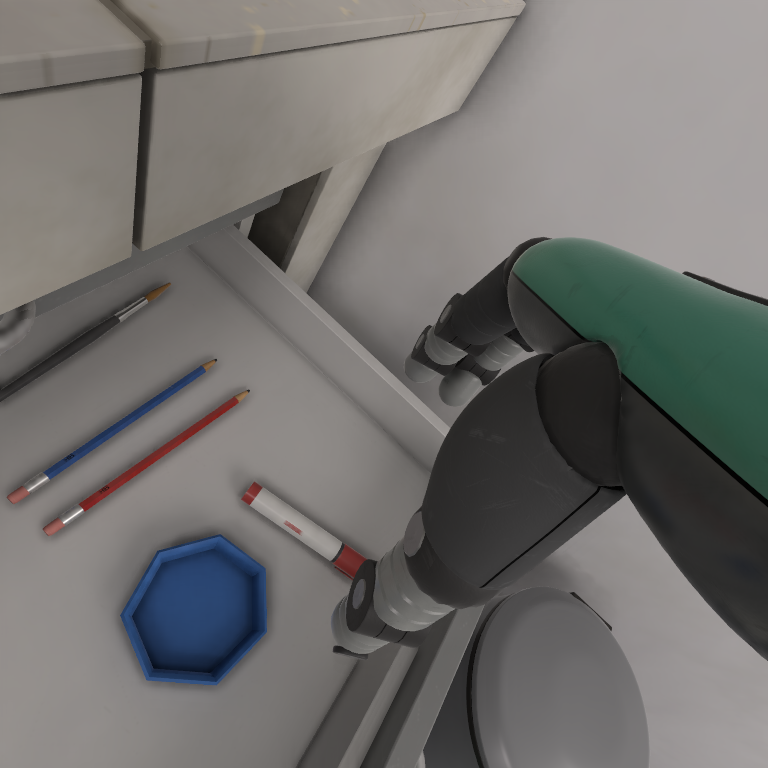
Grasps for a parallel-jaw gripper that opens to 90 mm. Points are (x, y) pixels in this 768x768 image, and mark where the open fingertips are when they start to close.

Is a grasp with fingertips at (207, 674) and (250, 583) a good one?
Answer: No

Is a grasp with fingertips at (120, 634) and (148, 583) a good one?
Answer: No

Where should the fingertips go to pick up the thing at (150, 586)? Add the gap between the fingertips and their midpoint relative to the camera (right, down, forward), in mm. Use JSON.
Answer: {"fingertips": [[188, 698], [265, 565]], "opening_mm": 90, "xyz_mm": [-106, 167, 320]}

